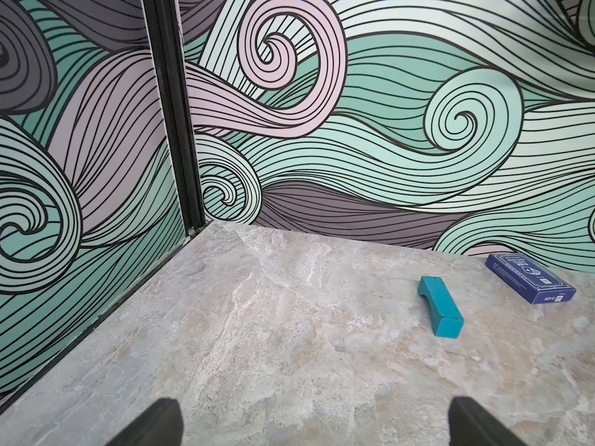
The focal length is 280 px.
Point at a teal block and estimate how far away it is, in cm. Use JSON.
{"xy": [447, 318], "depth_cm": 29.4}
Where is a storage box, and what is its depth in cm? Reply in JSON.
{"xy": [540, 287], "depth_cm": 35.9}
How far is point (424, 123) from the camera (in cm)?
41.9
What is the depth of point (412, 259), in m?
0.432
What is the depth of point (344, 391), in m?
0.246
